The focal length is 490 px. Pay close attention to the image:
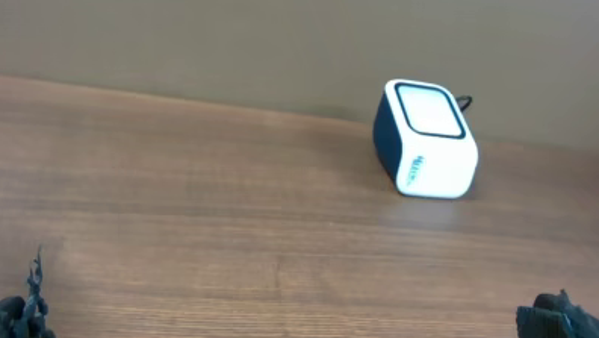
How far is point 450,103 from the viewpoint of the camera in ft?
1.855

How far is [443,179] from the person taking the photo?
527 mm

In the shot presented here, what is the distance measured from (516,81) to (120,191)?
540mm

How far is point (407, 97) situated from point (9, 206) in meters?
0.405

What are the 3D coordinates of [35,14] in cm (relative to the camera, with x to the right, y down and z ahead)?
(-29.9, -17.4, 53.5)

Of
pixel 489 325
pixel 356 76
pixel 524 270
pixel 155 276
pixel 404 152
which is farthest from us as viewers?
pixel 356 76

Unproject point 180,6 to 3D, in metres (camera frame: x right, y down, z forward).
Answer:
(-0.138, -0.188, 0.557)

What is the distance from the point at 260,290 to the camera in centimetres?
36.5

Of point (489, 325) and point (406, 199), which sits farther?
point (406, 199)

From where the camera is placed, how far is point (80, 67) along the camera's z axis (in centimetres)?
57.5

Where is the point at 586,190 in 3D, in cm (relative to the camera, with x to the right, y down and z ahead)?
(36.8, 2.7, 64.3)

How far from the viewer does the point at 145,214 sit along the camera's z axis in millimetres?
411

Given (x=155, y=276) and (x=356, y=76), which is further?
(x=356, y=76)

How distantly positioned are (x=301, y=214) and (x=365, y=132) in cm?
22.1

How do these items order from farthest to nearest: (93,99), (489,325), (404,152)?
(93,99), (404,152), (489,325)

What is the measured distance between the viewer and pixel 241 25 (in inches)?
22.85

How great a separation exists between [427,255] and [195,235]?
206 mm

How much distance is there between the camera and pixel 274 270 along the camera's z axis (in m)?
0.388

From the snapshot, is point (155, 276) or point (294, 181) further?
point (294, 181)

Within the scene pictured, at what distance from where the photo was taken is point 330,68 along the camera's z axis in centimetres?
62.9

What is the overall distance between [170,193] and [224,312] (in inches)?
5.69

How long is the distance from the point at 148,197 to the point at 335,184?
19.2cm

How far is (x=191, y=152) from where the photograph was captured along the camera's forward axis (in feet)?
1.673
